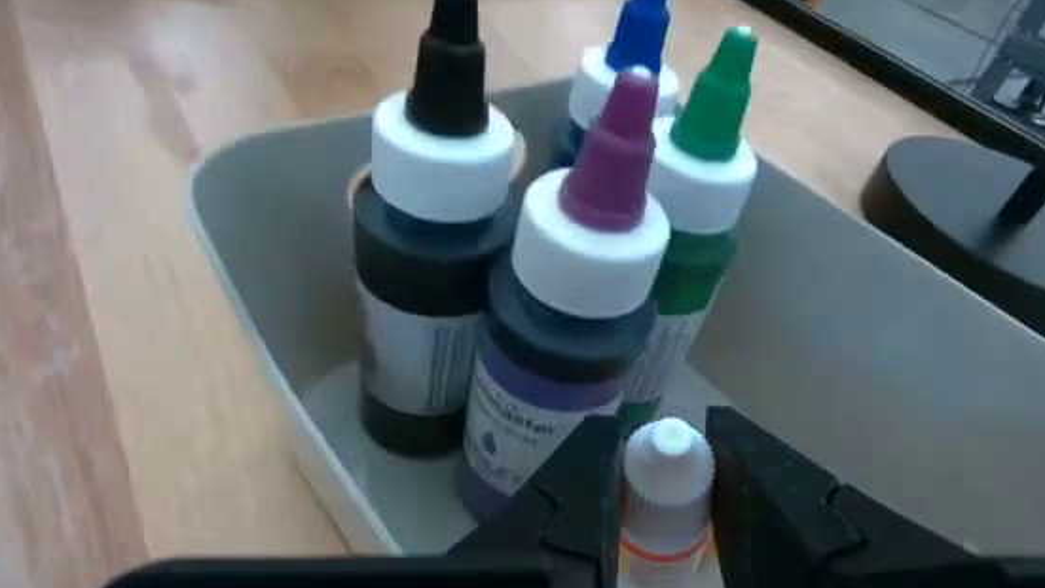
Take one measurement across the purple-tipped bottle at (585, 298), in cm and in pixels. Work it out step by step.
Actual size ~ 3.4 cm
Edges: (490, 280), (654, 311)
Apparent size = sqrt((654 - 490)**2 + (311 - 280)**2) = 167 px
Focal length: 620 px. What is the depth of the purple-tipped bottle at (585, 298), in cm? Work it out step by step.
Depth = focal length * actual size / apparent size = 620 * 3.4 / 167 = 12.6 cm
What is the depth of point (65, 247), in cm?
20.2
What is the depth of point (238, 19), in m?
0.339
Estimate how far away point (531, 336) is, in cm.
11.6
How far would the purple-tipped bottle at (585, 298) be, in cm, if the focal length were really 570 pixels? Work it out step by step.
Depth = focal length * actual size / apparent size = 570 * 3.4 / 167 = 11.6 cm
